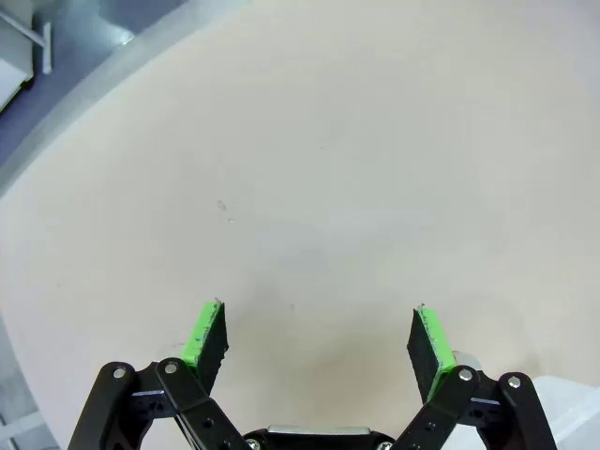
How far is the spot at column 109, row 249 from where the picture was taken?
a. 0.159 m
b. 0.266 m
b.

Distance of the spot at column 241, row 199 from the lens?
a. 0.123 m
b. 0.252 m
b.

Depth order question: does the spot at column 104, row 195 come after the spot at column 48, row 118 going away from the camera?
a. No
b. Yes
a.

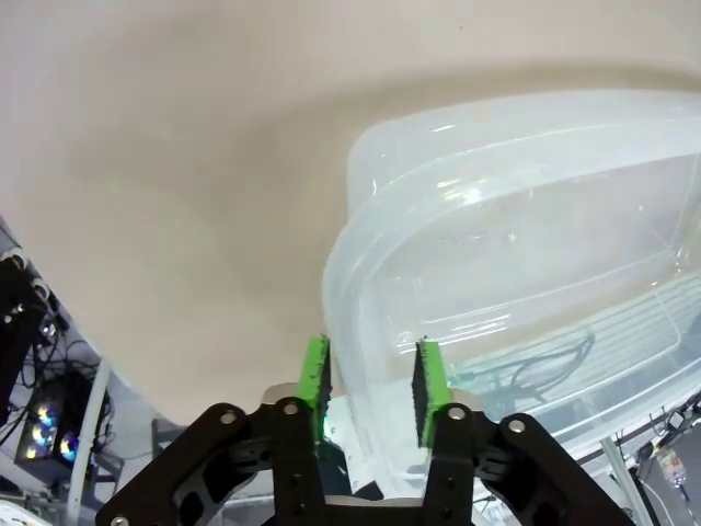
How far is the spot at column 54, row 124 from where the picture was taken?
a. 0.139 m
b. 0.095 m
a.

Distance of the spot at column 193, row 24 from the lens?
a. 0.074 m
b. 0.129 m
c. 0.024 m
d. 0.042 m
b.

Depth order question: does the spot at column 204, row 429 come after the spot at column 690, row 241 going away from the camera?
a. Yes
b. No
b.

